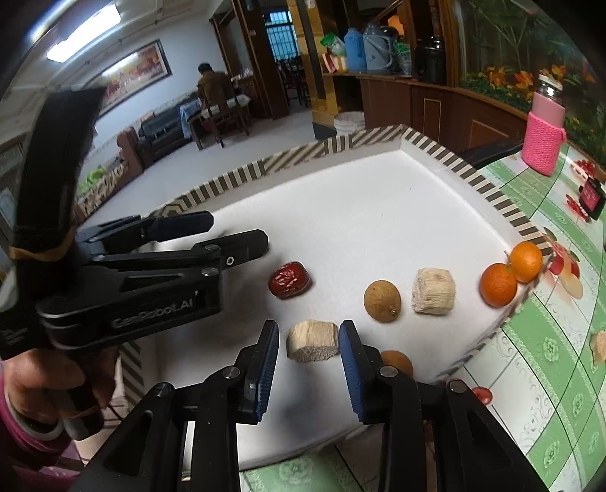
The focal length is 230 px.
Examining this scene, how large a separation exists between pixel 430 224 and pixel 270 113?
3.65 meters

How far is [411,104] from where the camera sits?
3.184 feet

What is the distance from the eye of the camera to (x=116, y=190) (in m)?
3.00

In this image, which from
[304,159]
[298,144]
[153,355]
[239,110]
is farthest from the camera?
[239,110]

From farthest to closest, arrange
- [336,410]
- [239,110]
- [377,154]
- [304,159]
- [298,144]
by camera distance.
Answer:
[239,110] > [298,144] > [377,154] > [304,159] > [336,410]

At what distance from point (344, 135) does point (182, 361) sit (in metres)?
0.26

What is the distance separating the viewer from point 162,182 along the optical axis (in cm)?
246.5

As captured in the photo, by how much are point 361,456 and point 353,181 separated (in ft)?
0.78

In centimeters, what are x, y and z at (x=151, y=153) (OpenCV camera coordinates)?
(-271.2, -204.7, 309.3)

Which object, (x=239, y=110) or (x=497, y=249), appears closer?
(x=497, y=249)

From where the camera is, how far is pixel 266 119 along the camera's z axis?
310.8 centimetres

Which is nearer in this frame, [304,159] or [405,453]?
[405,453]

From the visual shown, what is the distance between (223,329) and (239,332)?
0.01 metres

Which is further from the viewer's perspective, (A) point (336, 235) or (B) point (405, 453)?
(A) point (336, 235)

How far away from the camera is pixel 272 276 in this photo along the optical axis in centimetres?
15.6

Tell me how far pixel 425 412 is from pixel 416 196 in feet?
0.65

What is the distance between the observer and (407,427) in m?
0.05

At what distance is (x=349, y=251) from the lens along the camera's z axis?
0.18 meters

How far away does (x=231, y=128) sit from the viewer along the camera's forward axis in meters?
2.75

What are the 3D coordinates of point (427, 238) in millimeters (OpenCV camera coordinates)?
(101, -26, 174)

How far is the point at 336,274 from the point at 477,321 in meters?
0.11

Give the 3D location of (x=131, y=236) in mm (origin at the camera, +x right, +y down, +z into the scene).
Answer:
(-122, -23, 130)

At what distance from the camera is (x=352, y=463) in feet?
0.32
